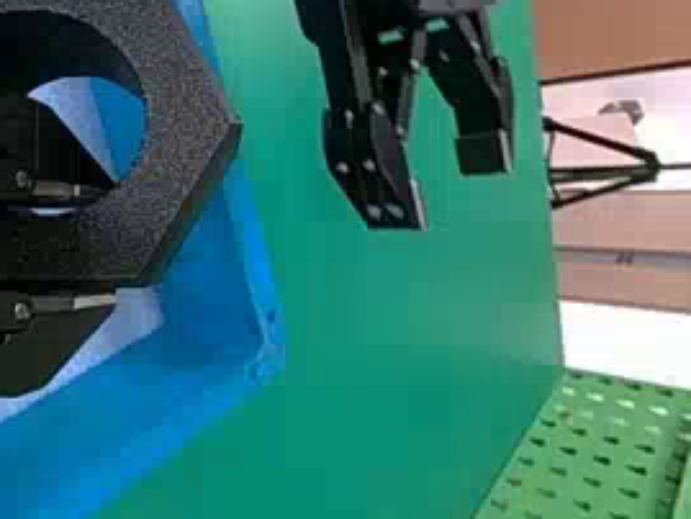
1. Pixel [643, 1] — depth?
222.4cm or so.
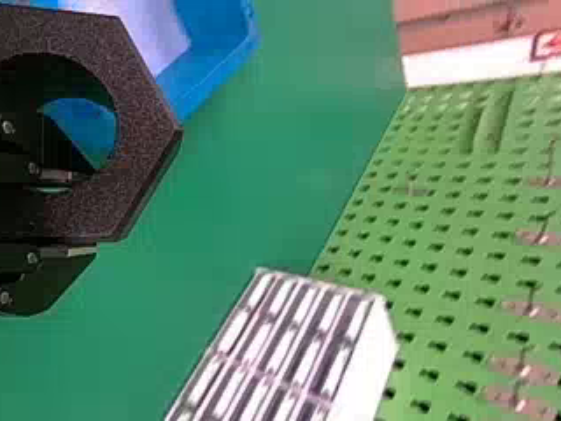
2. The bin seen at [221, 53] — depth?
43.0cm or so.
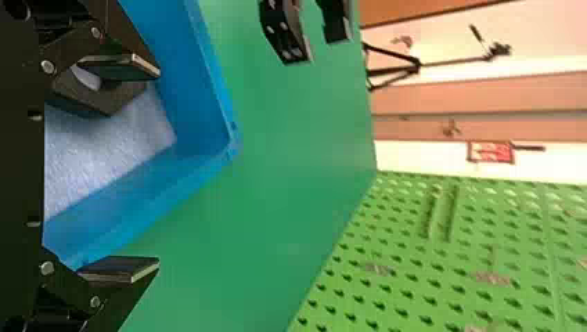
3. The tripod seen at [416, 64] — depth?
118.1cm or so.
